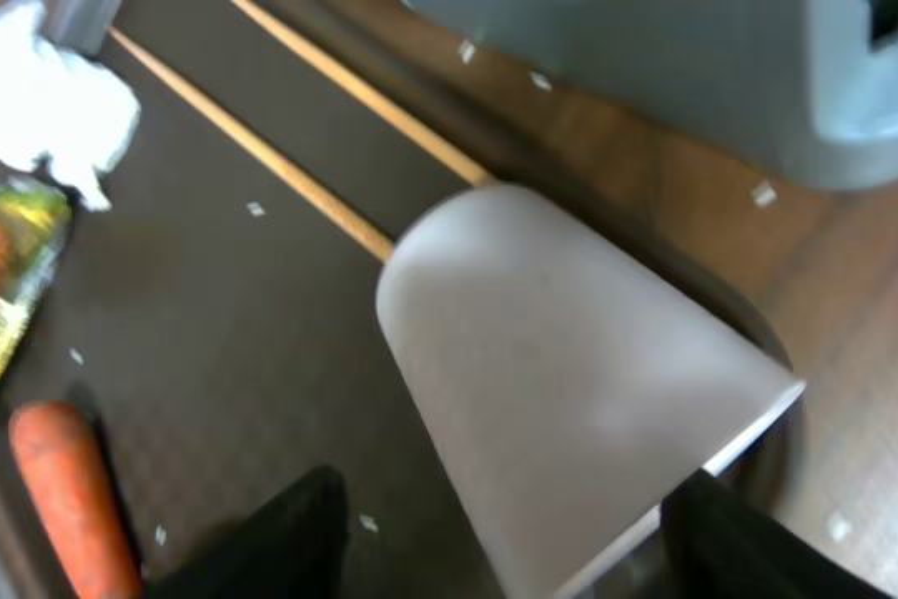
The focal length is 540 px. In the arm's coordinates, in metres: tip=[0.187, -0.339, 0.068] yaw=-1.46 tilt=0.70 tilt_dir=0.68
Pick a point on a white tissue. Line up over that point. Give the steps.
White tissue: at (59, 113)
Where the gripper would land: (602, 439)
Gap right in the picture ≈ -0.286 m
Gap up in the picture ≈ 0.151 m
Picture right, in the arm's axes = (cos(yaw), sin(yaw)) = (cos(-1.46), sin(-1.46)) = (0.111, -0.994)
Picture up, in the arm's axes = (-sin(yaw), cos(yaw)) = (0.994, 0.111)
Move = gap right × picture right + gap up × picture up = -0.286 × (0.111, -0.994) + 0.151 × (0.994, 0.111) = (0.118, 0.301) m
Goal = tip + move = (0.187, -0.339) + (0.118, 0.301) = (0.305, -0.038) m
Length of the move = √(0.118² + 0.301²) = 0.323 m
Lined up to begin with (within 0.02 m)? 0.323 ≥ 0.02, so no
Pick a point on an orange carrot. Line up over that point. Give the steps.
Orange carrot: at (52, 435)
Where the gripper would land: (602, 439)
Gap right in the picture ≈ -0.255 m
Gap up in the picture ≈ -0.013 m
Picture right, in the arm's axes = (cos(yaw), sin(yaw)) = (cos(-1.46), sin(-1.46)) = (0.111, -0.994)
Picture up, in the arm's axes = (-sin(yaw), cos(yaw)) = (0.994, 0.111)
Move = gap right × picture right + gap up × picture up = -0.255 × (0.111, -0.994) + (-0.013) × (0.994, 0.111) = (-0.041, 0.252) m
Goal = tip + move = (0.187, -0.339) + (-0.041, 0.252) = (0.146, -0.087) m
Length of the move = √((-0.041)² + 0.252²) = 0.255 m
Lined up to begin with (within 0.02 m)? 0.255 ≥ 0.02, so no
